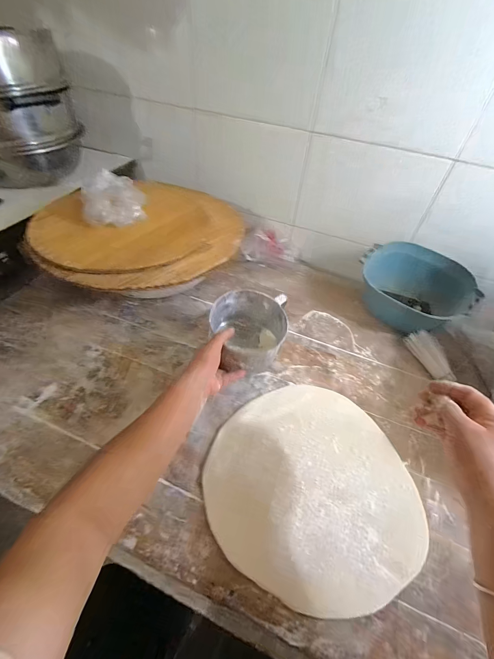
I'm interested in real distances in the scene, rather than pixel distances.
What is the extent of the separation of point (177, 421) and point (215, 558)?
0.19m

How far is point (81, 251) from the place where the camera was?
539 mm

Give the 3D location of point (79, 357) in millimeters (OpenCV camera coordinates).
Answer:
(-330, 55, 580)

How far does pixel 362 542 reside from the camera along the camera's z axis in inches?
16.46

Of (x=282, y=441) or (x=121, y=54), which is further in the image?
(x=121, y=54)

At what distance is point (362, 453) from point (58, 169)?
1.01 m

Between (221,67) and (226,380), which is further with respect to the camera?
(221,67)

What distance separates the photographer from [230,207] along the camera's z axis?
77.2 cm

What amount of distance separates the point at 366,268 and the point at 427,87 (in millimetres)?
404

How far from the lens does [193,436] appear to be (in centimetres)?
49.9

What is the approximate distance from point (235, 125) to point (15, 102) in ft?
1.61

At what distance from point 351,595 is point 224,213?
2.510ft

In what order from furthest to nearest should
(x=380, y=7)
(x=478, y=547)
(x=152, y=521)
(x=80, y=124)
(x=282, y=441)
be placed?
(x=80, y=124) > (x=380, y=7) > (x=282, y=441) > (x=152, y=521) > (x=478, y=547)

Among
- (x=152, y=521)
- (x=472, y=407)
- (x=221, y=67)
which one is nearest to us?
(x=472, y=407)

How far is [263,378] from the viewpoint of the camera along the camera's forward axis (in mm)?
588

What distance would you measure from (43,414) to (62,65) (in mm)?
794

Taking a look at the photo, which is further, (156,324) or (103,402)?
(156,324)

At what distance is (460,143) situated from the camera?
2.078ft

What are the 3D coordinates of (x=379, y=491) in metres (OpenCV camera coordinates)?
(0.207, 0.253, 0.460)

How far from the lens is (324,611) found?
0.37m

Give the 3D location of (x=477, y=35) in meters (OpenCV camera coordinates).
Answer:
(0.416, -0.529, 0.531)

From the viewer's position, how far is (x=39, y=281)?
28.03 inches

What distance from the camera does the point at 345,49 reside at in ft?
2.00
